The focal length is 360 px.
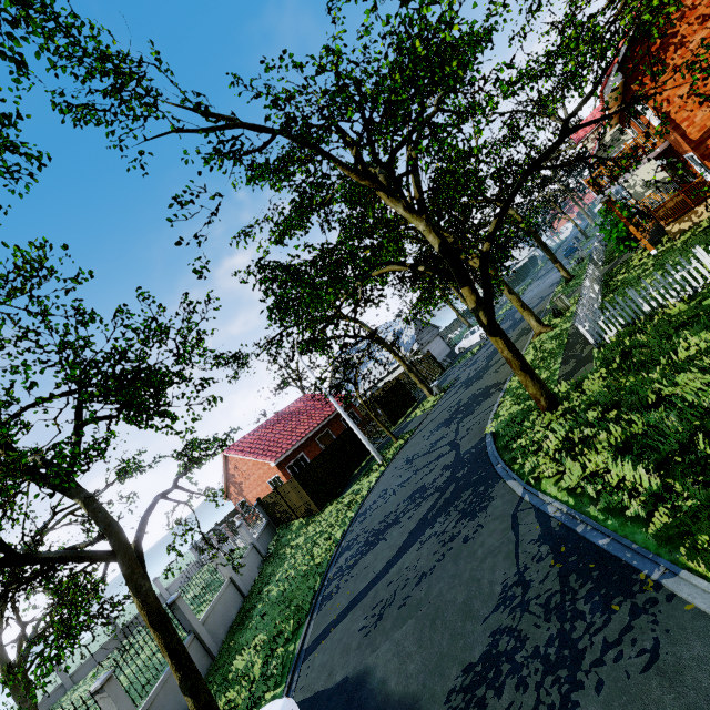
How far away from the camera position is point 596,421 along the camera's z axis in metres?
7.60

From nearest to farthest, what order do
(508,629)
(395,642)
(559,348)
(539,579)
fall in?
(508,629) < (539,579) < (395,642) < (559,348)

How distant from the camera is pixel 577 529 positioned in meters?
6.03

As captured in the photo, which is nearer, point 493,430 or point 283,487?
point 493,430

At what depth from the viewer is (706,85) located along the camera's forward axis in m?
12.0

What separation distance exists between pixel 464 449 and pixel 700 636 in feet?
30.7

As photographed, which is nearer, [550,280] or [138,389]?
[138,389]

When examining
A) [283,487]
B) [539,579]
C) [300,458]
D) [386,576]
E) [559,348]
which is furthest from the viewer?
[300,458]

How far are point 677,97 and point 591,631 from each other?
17.0m

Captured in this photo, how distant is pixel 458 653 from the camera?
217 inches

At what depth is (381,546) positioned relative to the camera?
10883 millimetres

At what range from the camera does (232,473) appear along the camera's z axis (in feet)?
98.6

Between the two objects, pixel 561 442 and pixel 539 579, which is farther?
pixel 561 442

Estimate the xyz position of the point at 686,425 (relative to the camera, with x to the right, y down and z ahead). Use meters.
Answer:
(5.57, 1.18, 5.97)

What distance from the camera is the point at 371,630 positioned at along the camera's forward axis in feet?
25.0

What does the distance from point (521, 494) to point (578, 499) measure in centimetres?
155

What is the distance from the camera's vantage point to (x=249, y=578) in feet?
57.0

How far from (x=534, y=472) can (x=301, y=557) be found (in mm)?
11170

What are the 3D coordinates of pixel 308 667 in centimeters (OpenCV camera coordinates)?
(-105, 712, 809)

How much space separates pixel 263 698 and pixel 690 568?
913 centimetres

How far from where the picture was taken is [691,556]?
440 cm

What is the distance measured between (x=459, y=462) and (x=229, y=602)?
37.9ft

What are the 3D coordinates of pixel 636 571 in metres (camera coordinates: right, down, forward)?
(3.73, 2.88, 4.71)
